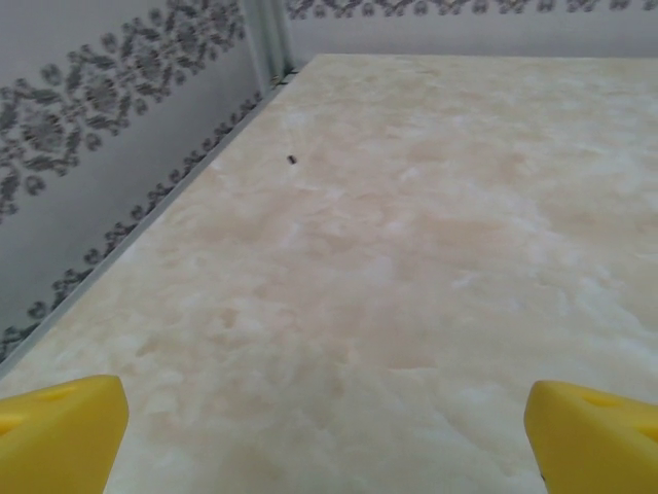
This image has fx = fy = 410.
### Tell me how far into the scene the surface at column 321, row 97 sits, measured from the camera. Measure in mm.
roughly 411 mm

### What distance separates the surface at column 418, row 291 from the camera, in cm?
roughly 23.3 cm

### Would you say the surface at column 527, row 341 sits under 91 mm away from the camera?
nope

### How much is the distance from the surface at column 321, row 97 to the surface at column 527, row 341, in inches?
roughly 12.1 in

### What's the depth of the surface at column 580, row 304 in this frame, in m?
roughly 0.212 m

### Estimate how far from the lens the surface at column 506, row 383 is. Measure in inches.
roughly 7.4 in

